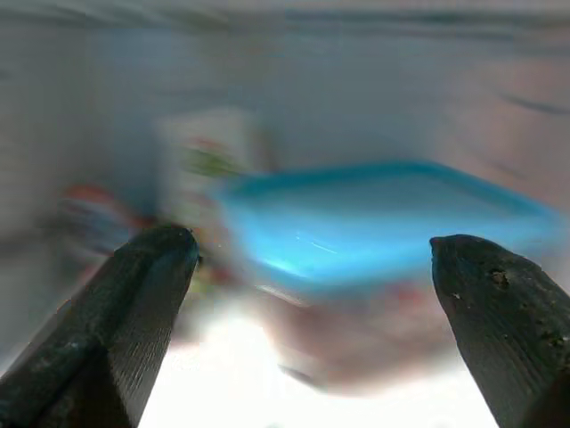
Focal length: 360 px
How far does the camera sit from the spot at pixel column 465, row 338? No need to be exact. -> around 8 cm
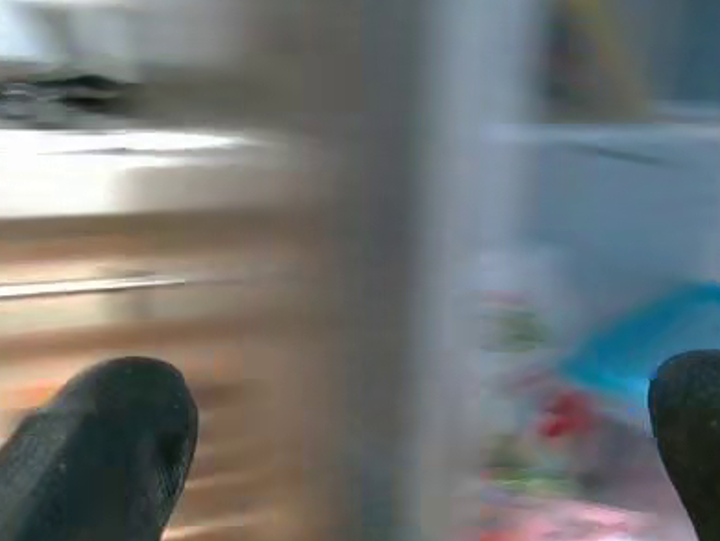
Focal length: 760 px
How far does the camera sit from the spot at pixel column 516, row 514? No need to be exact. -> around 29 cm
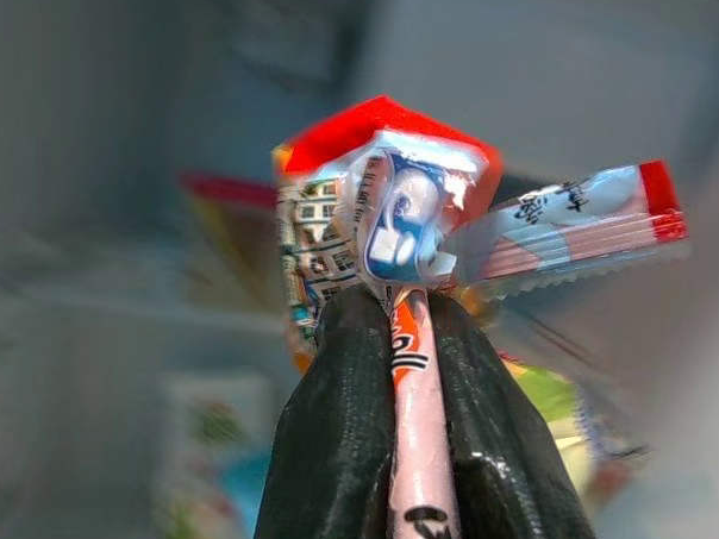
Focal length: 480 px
How far does the camera sit from the spot at pixel column 583, row 340? No need to be exact. -> around 33 cm
